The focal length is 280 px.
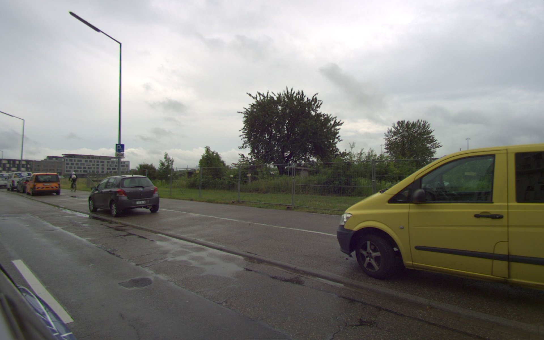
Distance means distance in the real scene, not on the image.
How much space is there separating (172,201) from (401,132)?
191 ft

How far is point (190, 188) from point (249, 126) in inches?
363

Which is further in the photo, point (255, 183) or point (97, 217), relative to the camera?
point (255, 183)

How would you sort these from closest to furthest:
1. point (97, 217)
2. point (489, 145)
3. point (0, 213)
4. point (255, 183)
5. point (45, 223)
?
point (489, 145), point (45, 223), point (97, 217), point (0, 213), point (255, 183)

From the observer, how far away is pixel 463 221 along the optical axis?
343cm

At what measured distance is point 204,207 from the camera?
13.2 meters

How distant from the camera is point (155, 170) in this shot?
40801 mm

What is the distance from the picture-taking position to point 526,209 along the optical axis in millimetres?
3067

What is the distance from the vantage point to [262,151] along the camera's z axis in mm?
35049

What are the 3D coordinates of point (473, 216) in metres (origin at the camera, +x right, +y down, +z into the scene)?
(2.45, 0.54, 3.38)

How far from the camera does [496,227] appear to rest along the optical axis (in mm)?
3222

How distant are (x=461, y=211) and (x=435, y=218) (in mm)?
291

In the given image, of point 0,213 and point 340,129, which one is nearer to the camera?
point 0,213

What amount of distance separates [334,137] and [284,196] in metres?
15.3

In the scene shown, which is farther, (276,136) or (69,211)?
(276,136)

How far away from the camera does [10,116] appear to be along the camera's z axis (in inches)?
1322

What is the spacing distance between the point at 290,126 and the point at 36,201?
23.3m

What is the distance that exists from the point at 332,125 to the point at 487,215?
30170 mm

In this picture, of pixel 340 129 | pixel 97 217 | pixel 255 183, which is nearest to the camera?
pixel 97 217

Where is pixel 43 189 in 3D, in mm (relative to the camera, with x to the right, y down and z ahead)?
(-17302, 1499, 21825)

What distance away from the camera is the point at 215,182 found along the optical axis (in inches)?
1114

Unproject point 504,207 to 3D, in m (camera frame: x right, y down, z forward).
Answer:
(2.68, 0.42, 3.20)

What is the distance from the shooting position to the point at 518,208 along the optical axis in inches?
123
